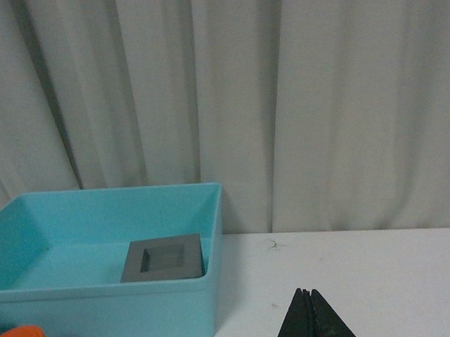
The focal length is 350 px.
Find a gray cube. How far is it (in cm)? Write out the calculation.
Position in the image: (171, 257)
Endpoints: (126, 261), (201, 255)
Size in the image = √((201 - 126)² + (261 - 255)²) = 75 px
Physical size ≈ 8.9 cm
Depth = focal length · physical size / size in the image = 350 · 8.9 / 75 = 41.5 cm
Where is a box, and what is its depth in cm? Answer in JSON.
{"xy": [53, 248], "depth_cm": 58.7}
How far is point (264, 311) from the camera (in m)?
0.46
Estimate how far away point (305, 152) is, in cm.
52.7
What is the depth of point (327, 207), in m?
0.59
